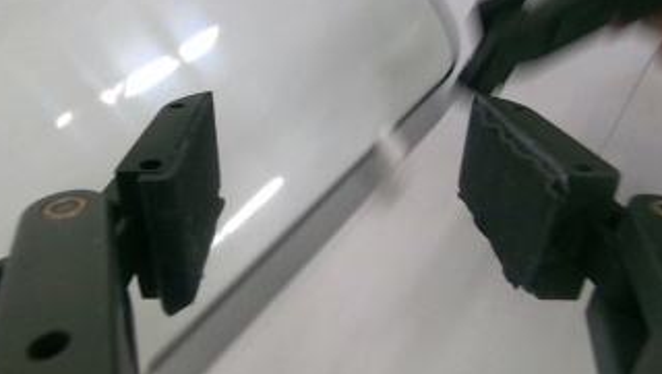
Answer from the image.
Q: Compared with pixel [460, 296], is pixel [129, 42] farther from the camera?
A. Yes B. No
A: B.
Q: Can you tell me which is farther away, pixel [92, 273] or pixel [315, 364]?
A. pixel [315, 364] B. pixel [92, 273]
A: A.
Q: Which is the more distant of pixel [507, 73] and pixel [350, 308]?
A. pixel [350, 308] B. pixel [507, 73]
A: A.
Q: Determine the distance from pixel [129, 42] to pixel [507, 73].
A. 15 cm B. 10 cm C. 23 cm D. 7 cm
A: A.
Q: In this picture, how far from the camera is pixel [456, 238]?
A. 15 cm B. 44 cm C. 26 cm D. 9 cm
A: C.
Q: From pixel [315, 364], how far is pixel [460, 296]?
A. 3 cm B. 2 cm C. 5 cm D. 8 cm
A: D.
Q: how far away is pixel [350, 308] from pixel [456, 238]
A. 12 cm B. 8 cm C. 19 cm
A: B.
